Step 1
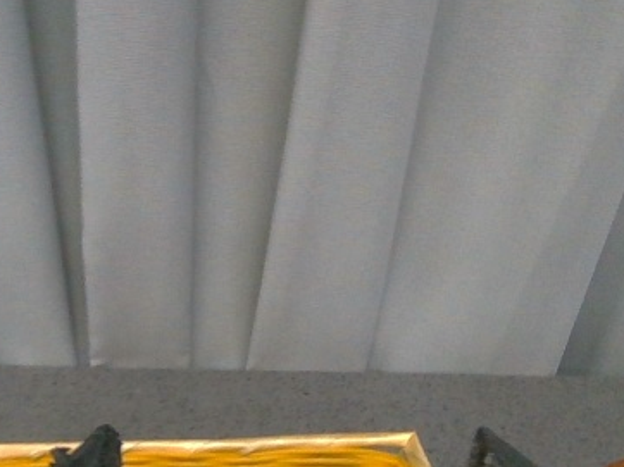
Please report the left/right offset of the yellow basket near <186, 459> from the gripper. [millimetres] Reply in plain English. Close to 30 millimeters to the left.
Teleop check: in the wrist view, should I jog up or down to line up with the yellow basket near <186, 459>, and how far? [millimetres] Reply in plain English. The yellow basket near <186, 459> is 199 millimeters down.
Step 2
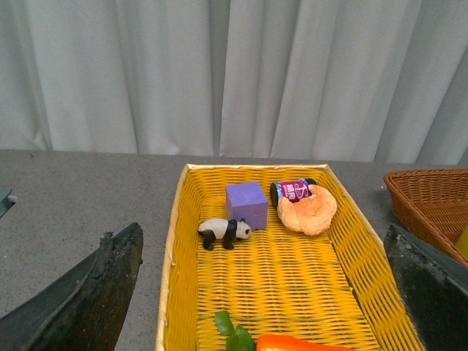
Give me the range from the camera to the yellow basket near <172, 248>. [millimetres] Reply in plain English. I'd say 365 millimeters.
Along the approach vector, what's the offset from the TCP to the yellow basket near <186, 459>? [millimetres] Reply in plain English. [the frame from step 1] 228 millimeters forward.
